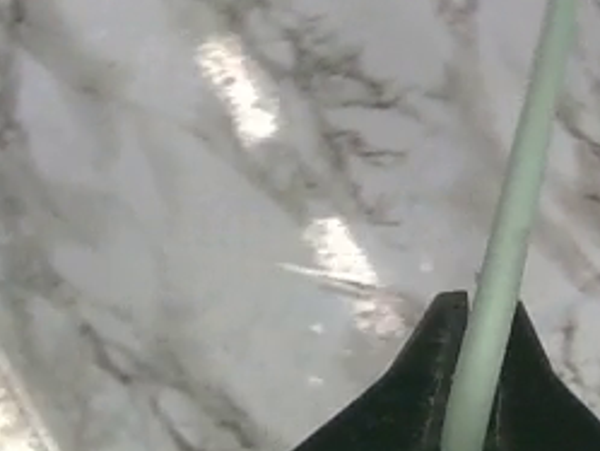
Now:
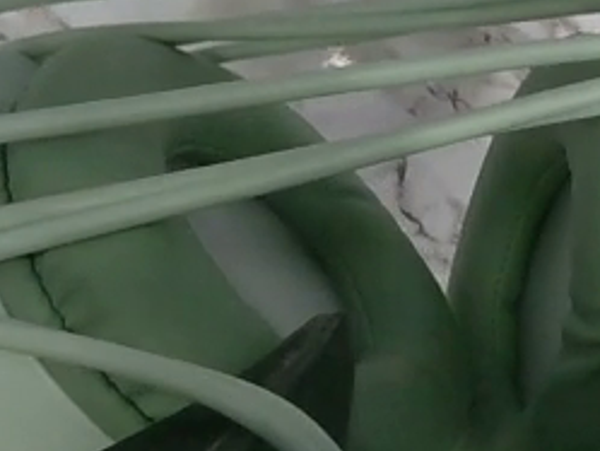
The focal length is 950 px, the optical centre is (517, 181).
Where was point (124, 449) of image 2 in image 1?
on the gripper
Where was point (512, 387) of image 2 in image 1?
moved
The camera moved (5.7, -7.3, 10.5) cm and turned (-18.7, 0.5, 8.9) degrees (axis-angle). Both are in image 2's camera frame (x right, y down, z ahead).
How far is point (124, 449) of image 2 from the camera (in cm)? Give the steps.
In image 1: it moves with the camera, so can't triangulate
Estimated depth: about 8.7 cm
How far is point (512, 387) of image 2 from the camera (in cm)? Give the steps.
In image 1: it moved, so can't triangulate
Estimated depth: about 16.7 cm
